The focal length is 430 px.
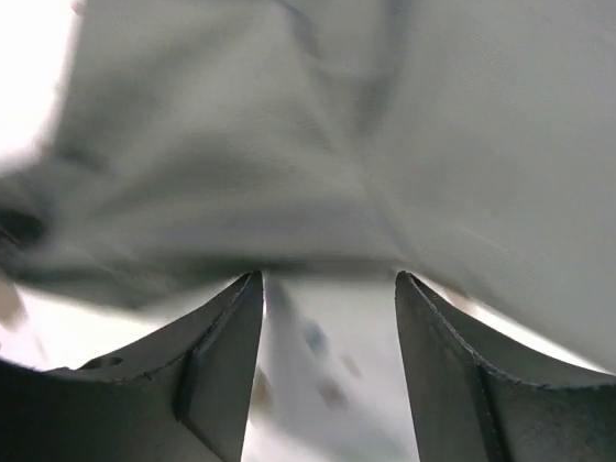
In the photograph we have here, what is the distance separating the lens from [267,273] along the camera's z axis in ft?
0.536

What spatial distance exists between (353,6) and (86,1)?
106 mm

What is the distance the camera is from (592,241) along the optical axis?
14.5 cm

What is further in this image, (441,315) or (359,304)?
(359,304)

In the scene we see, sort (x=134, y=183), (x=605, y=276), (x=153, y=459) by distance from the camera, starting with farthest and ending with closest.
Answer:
(x=134, y=183) → (x=605, y=276) → (x=153, y=459)

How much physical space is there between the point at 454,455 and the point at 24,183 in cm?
18.3

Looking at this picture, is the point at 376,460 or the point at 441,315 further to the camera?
the point at 376,460

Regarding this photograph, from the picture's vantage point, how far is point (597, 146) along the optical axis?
0.475ft

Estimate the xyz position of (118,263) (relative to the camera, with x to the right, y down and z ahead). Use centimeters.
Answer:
(-7.2, 1.2, 16.9)

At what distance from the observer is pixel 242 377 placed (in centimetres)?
11.8

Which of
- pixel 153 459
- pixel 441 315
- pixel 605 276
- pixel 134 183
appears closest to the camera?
pixel 153 459

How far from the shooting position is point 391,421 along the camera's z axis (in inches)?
6.07

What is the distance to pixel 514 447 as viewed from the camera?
2.22 inches

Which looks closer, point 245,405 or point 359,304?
point 245,405

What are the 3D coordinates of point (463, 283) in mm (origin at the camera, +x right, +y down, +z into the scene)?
(56, 19, 152)

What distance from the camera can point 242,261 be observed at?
0.537 ft

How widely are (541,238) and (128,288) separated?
0.511 ft

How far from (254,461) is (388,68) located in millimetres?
154

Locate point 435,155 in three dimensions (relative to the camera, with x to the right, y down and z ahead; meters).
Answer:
(0.046, -0.027, 0.155)

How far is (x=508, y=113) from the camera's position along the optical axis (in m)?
0.151

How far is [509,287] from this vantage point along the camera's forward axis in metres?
0.149

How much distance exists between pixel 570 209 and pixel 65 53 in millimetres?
203

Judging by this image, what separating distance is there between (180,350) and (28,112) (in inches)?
5.93
